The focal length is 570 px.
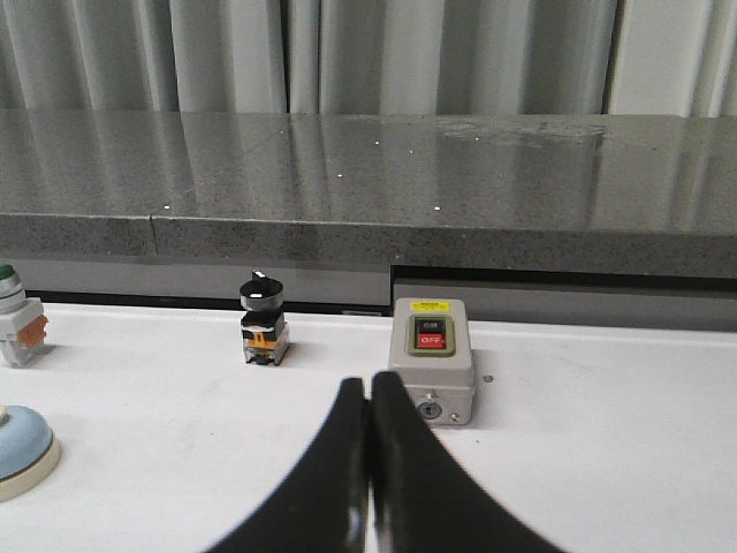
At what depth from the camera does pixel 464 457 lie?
0.372 meters

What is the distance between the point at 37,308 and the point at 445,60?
2.667 ft

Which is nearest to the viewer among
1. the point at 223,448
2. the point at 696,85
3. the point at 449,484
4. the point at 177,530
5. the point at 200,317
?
the point at 449,484

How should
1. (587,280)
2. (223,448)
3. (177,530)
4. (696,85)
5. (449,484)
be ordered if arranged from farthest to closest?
(696,85) > (587,280) > (223,448) > (177,530) > (449,484)

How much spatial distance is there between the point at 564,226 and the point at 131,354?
1.275 feet

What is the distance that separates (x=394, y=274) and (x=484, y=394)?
0.508 ft

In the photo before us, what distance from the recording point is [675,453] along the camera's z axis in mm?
374

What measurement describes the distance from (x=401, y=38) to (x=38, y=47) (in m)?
0.715

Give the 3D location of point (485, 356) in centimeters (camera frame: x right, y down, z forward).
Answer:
(10.2, 7.9, 48.1)

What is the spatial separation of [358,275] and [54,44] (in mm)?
967

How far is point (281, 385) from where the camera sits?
44.7 cm

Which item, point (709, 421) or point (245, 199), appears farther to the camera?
point (245, 199)

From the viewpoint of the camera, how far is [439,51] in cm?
102.2

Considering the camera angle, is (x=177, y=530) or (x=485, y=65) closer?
(x=177, y=530)

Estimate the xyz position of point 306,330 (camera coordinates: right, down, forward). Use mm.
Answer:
(-54, 62, 525)

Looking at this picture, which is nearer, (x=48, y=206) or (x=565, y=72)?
(x=48, y=206)

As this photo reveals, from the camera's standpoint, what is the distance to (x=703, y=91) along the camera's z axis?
3.245 ft

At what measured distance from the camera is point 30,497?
0.344m

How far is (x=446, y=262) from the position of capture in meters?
0.505

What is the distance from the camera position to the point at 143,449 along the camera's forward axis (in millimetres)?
383

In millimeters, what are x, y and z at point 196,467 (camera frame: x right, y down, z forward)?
(-109, 131, 368)

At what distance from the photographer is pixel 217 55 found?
109.4cm

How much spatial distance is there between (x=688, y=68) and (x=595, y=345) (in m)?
0.717
